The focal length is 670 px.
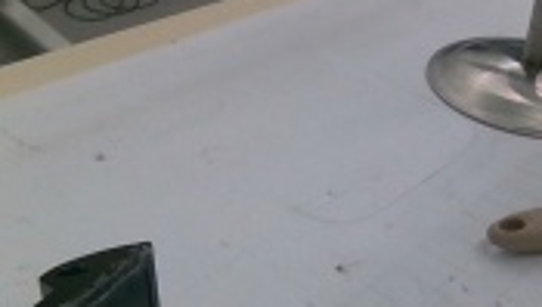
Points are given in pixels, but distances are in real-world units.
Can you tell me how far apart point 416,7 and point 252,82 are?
0.20m

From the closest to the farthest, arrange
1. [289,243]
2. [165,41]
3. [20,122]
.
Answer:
[289,243], [20,122], [165,41]

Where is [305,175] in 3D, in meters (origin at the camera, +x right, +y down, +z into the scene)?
(0.020, 0.012, 0.375)

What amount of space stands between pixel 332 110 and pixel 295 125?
0.03 meters

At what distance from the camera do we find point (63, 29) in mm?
1916

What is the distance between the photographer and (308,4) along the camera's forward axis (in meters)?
0.58

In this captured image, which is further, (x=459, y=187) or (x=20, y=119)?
(x=20, y=119)

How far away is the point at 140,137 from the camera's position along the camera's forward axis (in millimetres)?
408

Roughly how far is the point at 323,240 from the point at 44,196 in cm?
14.2

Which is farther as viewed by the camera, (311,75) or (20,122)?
(311,75)

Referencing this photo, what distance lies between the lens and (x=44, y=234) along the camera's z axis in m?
0.34

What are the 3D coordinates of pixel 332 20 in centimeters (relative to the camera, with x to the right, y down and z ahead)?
(5.2, -10.6, 55.6)

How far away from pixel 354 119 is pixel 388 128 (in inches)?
0.91

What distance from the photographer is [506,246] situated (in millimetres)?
311

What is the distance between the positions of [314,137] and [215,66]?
0.360ft

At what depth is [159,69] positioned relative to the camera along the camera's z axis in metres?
0.48

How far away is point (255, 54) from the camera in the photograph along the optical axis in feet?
1.65

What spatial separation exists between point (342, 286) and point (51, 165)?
6.95 inches

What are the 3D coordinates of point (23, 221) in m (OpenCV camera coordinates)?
(-0.115, 0.034, 0.346)

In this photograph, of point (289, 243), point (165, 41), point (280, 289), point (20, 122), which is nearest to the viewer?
point (280, 289)

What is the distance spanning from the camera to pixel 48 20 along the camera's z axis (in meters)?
1.96

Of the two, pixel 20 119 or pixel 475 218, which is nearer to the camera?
pixel 475 218

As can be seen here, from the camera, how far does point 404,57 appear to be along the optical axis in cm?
50.0
